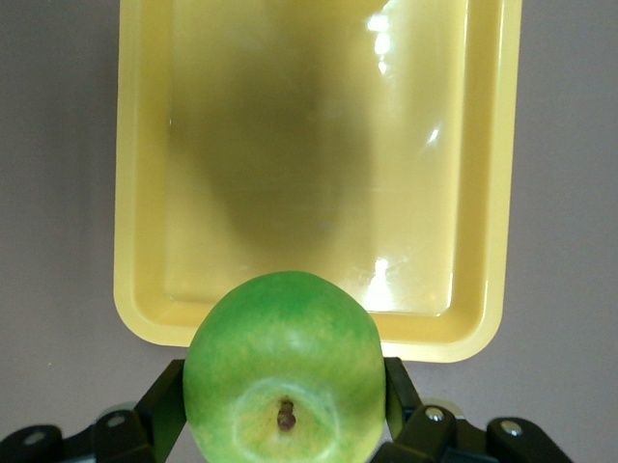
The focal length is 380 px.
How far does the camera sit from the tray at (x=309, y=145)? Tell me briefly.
27.1 centimetres, roughly.
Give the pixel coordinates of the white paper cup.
I can't find the white paper cup in this picture.
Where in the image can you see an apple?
(x=285, y=381)
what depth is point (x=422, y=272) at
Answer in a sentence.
It's about 27.0 centimetres away.
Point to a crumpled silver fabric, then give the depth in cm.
I don't see a crumpled silver fabric.
